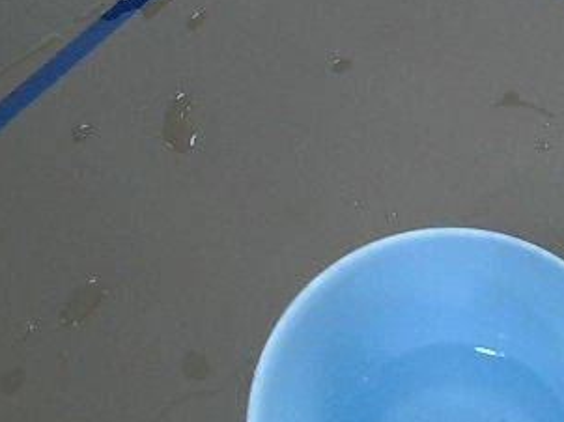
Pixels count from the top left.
pixel (27,331) observed depth: 276 mm
pixel (303,277) depth from viewpoint: 267 mm
camera proximity pixel (561,368) vs pixel (439,112): pixel (561,368)
